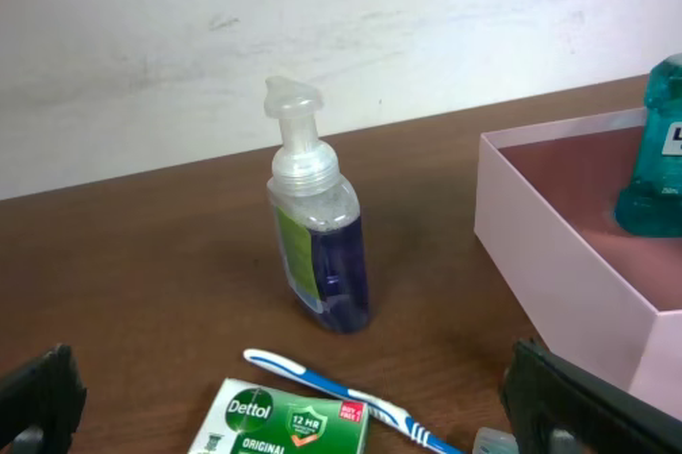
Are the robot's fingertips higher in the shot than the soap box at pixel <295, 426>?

Yes

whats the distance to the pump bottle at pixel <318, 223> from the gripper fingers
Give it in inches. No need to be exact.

About 7 in

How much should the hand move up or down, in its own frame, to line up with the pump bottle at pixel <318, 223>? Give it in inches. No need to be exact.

Down by 2 in

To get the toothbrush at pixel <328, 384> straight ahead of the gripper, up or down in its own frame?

Down

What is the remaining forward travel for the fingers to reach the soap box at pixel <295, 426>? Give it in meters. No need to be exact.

About 0.09 m

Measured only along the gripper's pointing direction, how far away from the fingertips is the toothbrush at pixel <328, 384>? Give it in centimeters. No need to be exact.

About 13 cm

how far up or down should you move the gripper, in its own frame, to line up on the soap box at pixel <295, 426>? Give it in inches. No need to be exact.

Down by 5 in

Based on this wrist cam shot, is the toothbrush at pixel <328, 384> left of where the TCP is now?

No

